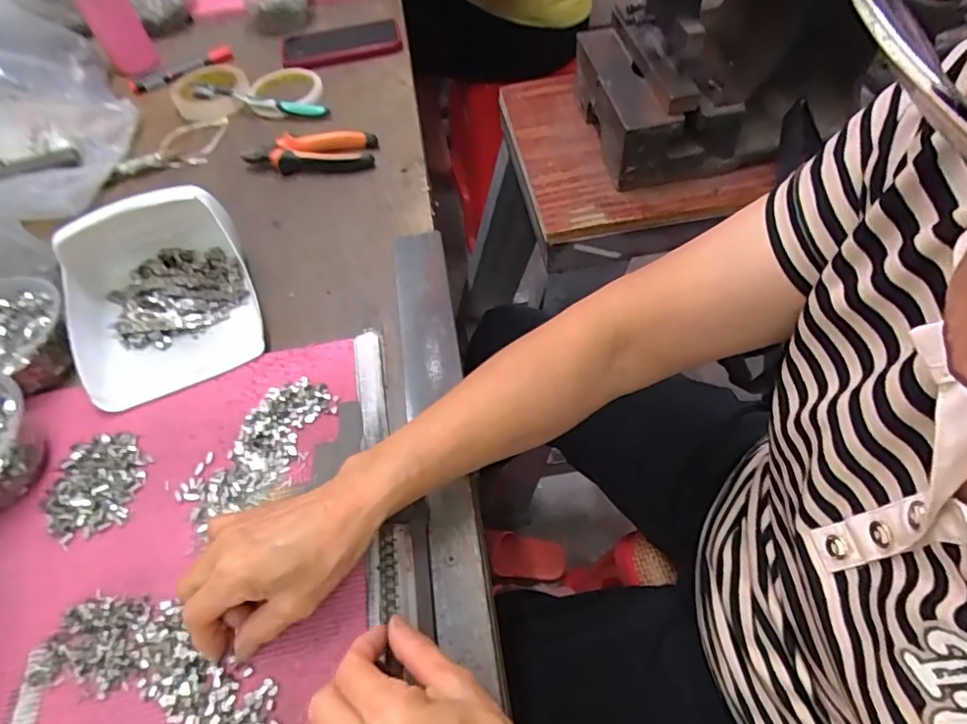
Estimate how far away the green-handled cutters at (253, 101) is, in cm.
71.4
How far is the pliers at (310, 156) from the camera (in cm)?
63.7
